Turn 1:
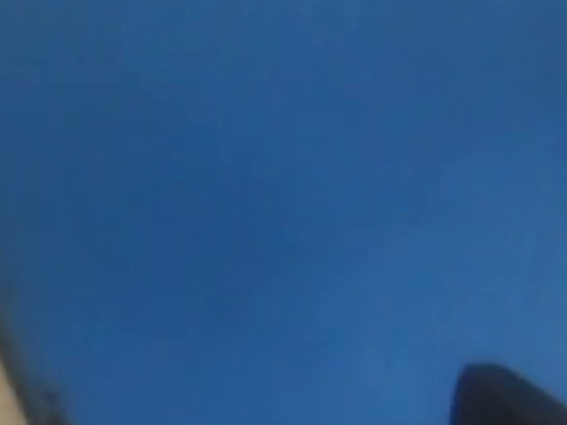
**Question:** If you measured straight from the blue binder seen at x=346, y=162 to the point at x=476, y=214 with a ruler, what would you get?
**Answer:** About 27 millimetres

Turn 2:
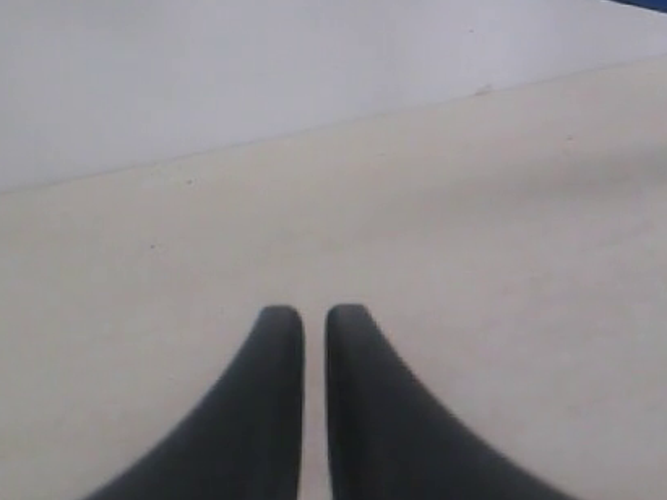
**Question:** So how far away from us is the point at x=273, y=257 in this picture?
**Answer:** About 544 millimetres

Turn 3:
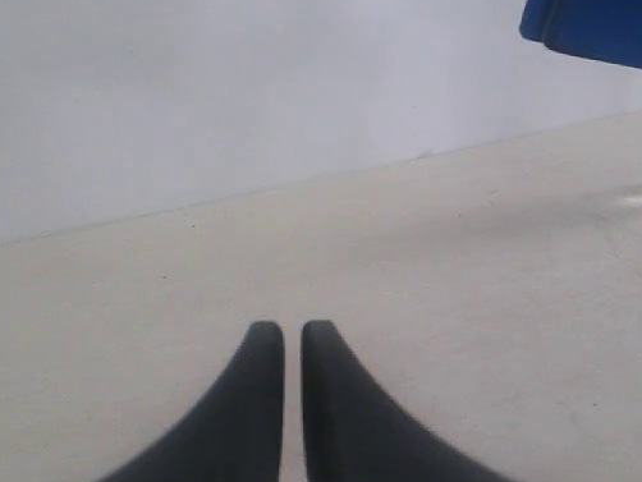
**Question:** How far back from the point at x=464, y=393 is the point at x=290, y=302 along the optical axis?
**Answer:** About 96 millimetres

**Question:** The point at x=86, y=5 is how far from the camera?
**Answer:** About 527 millimetres

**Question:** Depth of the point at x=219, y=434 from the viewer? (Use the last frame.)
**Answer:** About 75 millimetres

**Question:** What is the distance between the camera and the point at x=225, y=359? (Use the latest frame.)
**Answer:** About 459 millimetres

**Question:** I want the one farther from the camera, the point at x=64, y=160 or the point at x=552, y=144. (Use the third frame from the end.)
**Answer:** The point at x=552, y=144

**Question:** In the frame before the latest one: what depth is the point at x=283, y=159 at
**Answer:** About 667 millimetres

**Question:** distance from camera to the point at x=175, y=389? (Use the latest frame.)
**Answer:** About 435 millimetres

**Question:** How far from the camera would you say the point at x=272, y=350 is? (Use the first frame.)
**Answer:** About 153 millimetres

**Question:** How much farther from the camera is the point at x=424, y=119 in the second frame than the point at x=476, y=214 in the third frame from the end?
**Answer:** 541 millimetres

